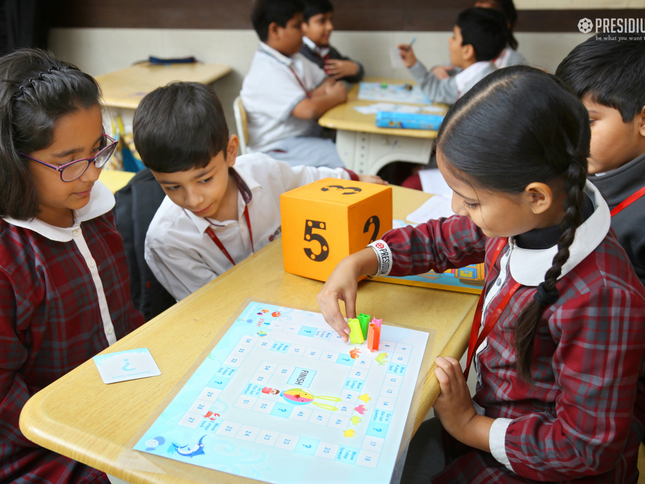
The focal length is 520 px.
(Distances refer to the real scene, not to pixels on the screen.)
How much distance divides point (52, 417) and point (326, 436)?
0.40 metres

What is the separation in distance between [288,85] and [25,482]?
2.35 m

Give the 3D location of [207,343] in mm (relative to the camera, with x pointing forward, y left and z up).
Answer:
(910, 201, -177)

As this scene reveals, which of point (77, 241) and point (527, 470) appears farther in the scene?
point (77, 241)

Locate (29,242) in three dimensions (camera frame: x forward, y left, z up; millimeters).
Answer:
(1032, 586, -1)

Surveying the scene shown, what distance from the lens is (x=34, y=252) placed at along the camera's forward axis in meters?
1.03

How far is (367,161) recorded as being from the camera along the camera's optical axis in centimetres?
275

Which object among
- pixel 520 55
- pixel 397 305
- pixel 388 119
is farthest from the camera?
pixel 520 55

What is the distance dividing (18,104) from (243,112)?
1.82m

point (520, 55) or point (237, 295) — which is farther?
point (520, 55)

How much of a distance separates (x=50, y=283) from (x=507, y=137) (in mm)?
891

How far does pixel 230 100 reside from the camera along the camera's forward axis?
4.35 m

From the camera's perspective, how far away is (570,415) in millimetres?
739

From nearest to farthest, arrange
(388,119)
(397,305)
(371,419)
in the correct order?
(371,419), (397,305), (388,119)

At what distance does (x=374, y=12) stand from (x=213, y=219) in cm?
291

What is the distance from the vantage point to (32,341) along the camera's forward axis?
1.04 m

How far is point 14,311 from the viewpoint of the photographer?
0.98 meters

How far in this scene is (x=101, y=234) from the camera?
1.24 metres

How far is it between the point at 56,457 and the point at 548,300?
0.94m

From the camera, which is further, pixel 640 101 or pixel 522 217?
pixel 640 101

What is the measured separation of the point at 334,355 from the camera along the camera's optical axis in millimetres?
863

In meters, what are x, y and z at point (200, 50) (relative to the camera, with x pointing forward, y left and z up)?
(4.20, 0.99, 1.55)

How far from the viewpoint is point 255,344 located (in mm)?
894
